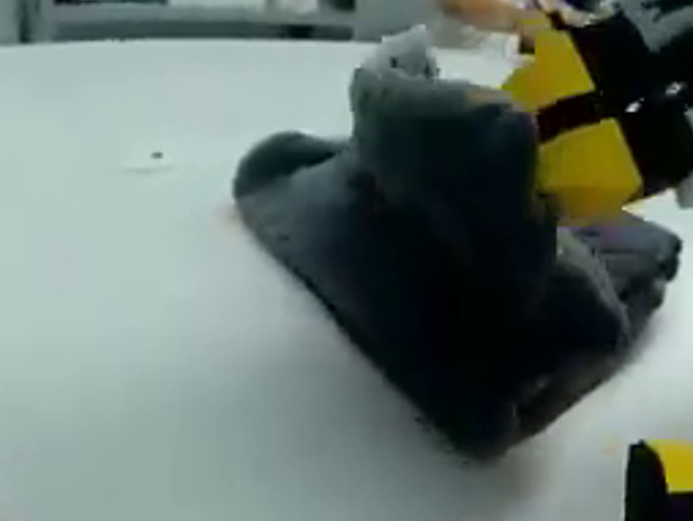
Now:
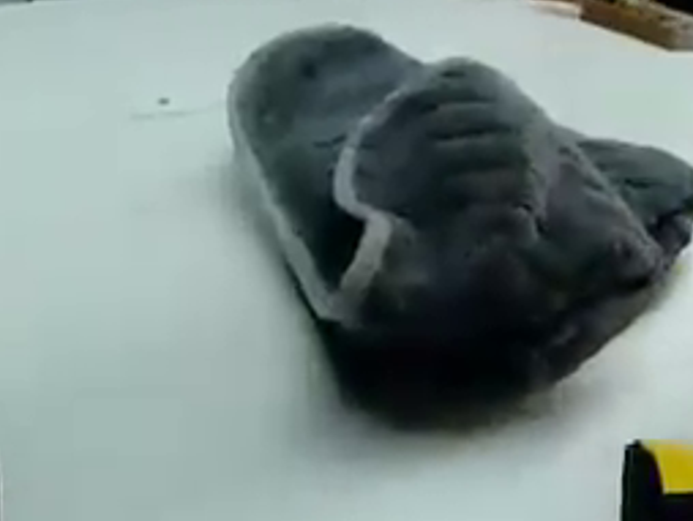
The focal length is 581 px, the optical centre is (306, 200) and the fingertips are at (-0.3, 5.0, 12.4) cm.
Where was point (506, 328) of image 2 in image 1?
[491, 372]
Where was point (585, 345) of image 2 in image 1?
[557, 400]
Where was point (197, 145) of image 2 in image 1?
[190, 190]
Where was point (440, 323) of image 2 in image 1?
[429, 361]
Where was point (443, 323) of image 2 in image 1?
[431, 361]
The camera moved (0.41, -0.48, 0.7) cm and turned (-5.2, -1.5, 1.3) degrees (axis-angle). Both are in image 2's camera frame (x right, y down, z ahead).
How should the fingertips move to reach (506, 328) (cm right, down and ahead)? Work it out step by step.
Same point in image 1: (491, 372)
Lens distortion: too large to triangulate
Depth ≈ 17.3 cm
Right of the camera ≈ 6.3 cm
Down from the camera ≈ 4.1 cm
Offset = (right, down, depth) − fingertips = (6.3, 4.1, 17.3) − (-0.3, 5.0, 12.4) = (6.6, -0.9, 4.9) cm
Would the fingertips close on that exact spot? no
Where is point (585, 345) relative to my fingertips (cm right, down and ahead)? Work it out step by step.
Same point in image 1: (557, 400)
Lens distortion: too large to triangulate
Depth ≈ 18.1 cm
Right of the camera ≈ 9.7 cm
Down from the camera ≈ 5.0 cm
Offset = (right, down, depth) − fingertips = (9.7, 5.0, 18.1) − (-0.3, 5.0, 12.4) = (10.0, 0.0, 5.7) cm
Would the fingertips close on that exact spot? no
